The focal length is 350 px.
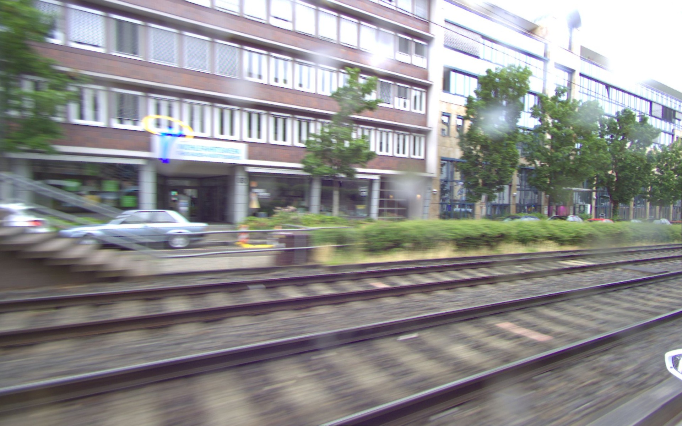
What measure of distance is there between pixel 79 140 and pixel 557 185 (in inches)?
1237

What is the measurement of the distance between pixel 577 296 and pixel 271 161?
1600 cm

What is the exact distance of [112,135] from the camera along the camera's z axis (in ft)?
53.1

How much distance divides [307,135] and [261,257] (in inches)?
395

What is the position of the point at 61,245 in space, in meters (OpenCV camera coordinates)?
(-5.28, 0.55, 6.55)

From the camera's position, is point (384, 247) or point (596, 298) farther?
point (384, 247)

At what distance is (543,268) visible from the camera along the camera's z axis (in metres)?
8.99

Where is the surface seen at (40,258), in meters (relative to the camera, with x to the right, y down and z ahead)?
(-5.28, 0.72, 6.08)

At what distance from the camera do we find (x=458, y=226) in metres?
11.6

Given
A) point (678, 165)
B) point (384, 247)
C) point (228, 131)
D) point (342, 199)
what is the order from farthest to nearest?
point (678, 165) > point (342, 199) > point (228, 131) > point (384, 247)

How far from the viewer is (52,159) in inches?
714

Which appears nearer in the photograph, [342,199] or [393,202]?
[342,199]

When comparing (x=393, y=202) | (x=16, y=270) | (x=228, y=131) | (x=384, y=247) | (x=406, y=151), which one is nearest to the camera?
(x=16, y=270)

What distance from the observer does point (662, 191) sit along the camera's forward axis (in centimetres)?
3959

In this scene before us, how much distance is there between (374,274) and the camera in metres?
8.05

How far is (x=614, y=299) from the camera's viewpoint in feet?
21.4

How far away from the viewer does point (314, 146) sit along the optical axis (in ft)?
57.6

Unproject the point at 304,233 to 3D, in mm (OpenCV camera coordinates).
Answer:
(-957, 416, 8532)

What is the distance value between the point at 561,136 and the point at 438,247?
23186mm

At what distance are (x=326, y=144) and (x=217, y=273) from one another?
621 inches

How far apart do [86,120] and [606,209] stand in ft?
166

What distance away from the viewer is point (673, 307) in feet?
18.3
